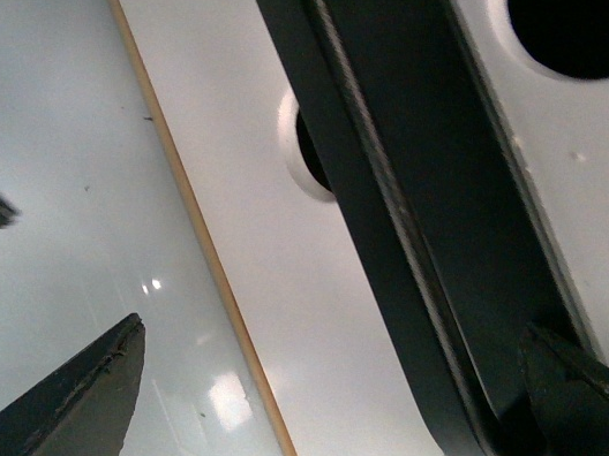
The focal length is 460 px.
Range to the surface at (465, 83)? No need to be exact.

It's about 9 cm away.

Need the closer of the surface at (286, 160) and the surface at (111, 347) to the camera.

The surface at (111, 347) is nearer the lens.

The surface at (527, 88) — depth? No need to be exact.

Its depth is about 9 cm.

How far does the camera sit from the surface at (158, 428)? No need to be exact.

The camera is 20 cm from the surface at (158, 428).

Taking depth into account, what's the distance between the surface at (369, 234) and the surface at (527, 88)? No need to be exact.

That's roughly 4 cm.

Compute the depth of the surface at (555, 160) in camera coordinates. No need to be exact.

The depth is 9 cm.

